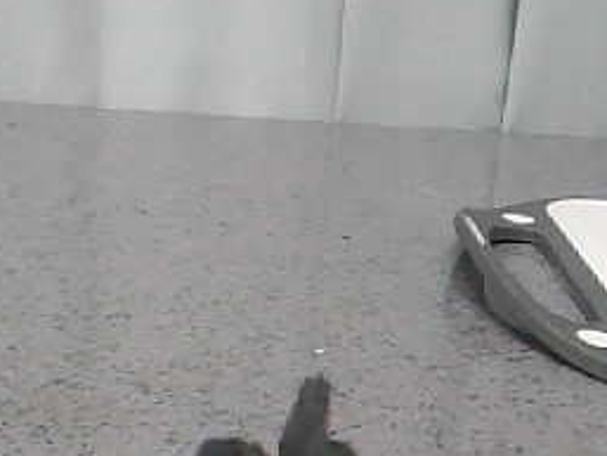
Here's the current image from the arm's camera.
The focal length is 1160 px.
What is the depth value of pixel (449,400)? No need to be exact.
388mm
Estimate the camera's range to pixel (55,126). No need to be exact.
723mm
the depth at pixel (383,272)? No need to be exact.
504mm
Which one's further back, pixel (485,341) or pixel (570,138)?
pixel (570,138)
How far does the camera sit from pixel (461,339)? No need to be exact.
440mm
